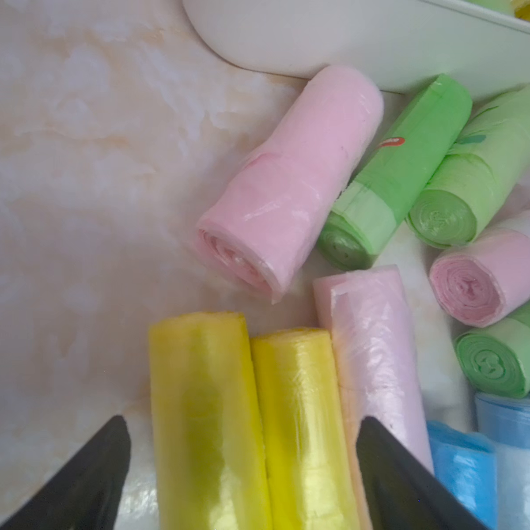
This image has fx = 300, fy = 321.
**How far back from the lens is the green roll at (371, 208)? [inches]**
6.7 in

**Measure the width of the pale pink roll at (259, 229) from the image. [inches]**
2.0 in

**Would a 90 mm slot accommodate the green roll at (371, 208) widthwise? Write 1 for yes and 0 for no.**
1

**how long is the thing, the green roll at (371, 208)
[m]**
0.149 m

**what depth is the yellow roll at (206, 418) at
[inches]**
4.9 in

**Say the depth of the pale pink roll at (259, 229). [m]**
0.139 m

